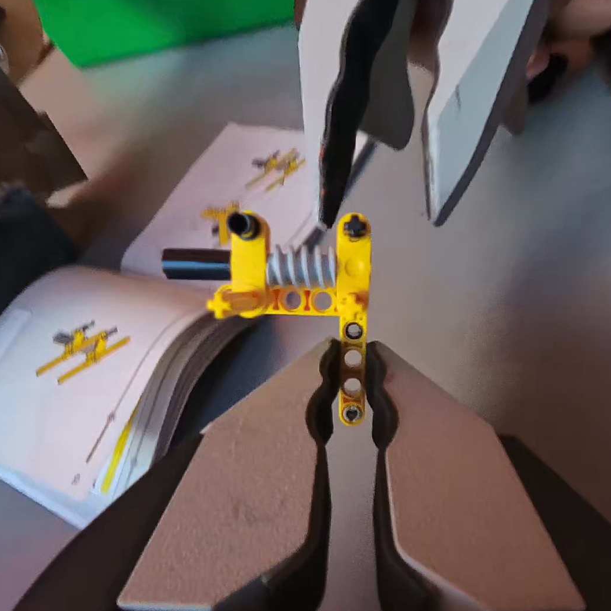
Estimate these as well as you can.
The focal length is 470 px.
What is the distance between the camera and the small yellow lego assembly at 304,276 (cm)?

I'd say 11.2 centimetres.

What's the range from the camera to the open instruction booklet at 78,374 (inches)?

About 7.4 inches.

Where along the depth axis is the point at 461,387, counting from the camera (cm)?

It's 17.4 centimetres away.

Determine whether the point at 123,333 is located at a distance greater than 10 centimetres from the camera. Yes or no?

yes

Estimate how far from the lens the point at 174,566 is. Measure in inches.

2.6 inches from the camera.

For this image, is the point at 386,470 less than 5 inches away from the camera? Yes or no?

yes

